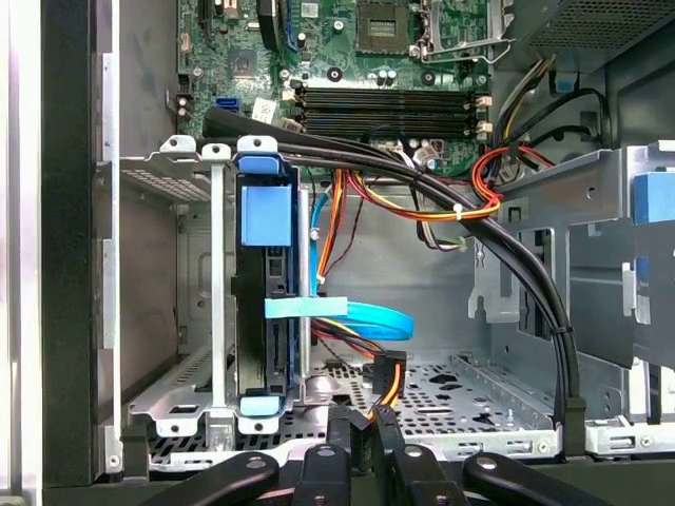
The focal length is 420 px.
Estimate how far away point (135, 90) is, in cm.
24.7
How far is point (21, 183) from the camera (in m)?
0.33
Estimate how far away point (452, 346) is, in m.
0.35
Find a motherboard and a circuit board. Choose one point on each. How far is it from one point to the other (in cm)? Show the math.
Motherboard: pixel (320, 67), depth ≈ 32.7 cm
Circuit board: pixel (226, 63), depth ≈ 32.0 cm
Difference in the image plane ≈ 7.2 cm
Depth difference = 32.7 - 32.0 = 0.7 cm
Straight-line distance = √(difference in the image plane² + depth difference²) = √(7.2² + 0.7²) = 7.2 cm
